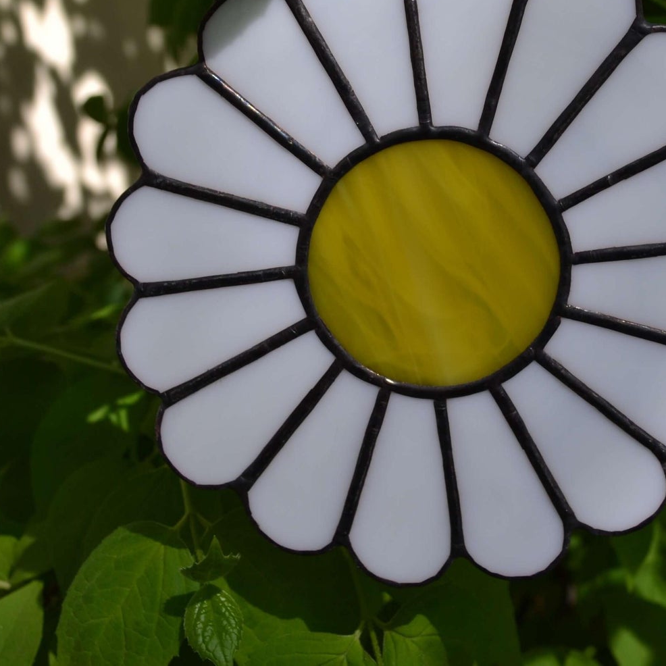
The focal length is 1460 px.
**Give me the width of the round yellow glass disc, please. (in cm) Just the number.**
6.0

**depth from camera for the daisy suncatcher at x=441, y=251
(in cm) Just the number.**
35.8

